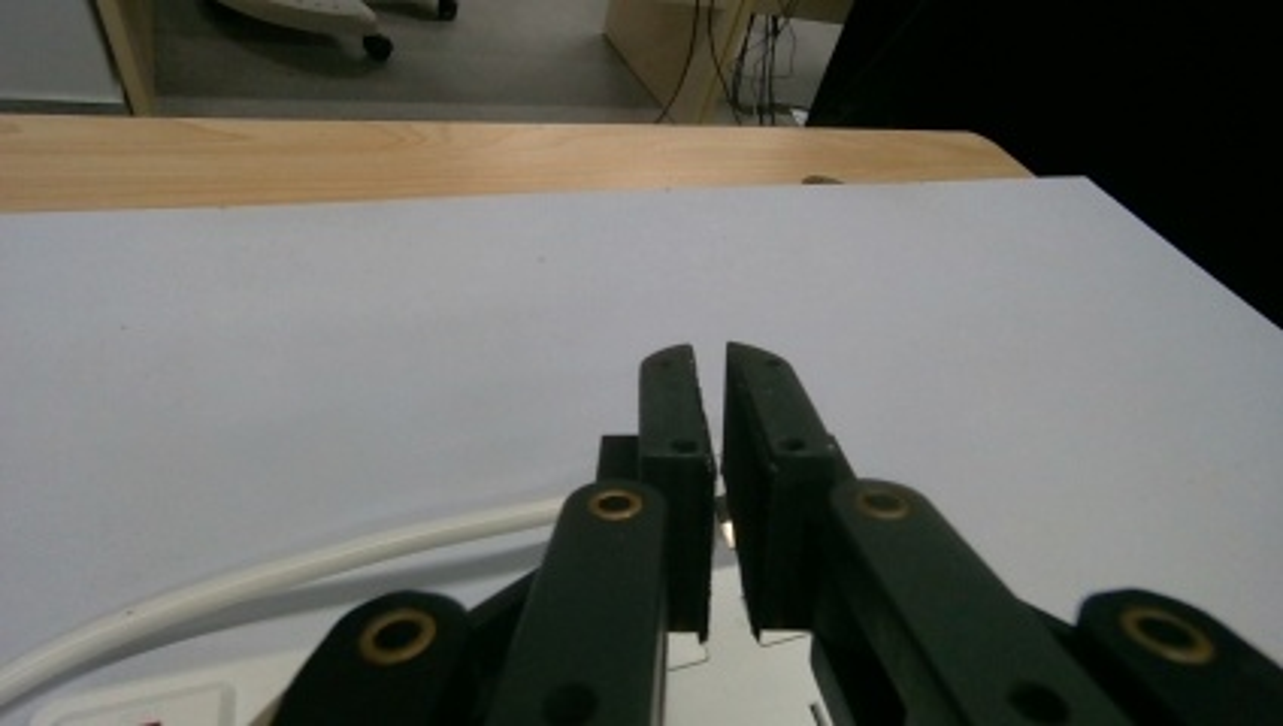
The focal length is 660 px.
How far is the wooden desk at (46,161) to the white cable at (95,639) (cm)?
23.3 centimetres
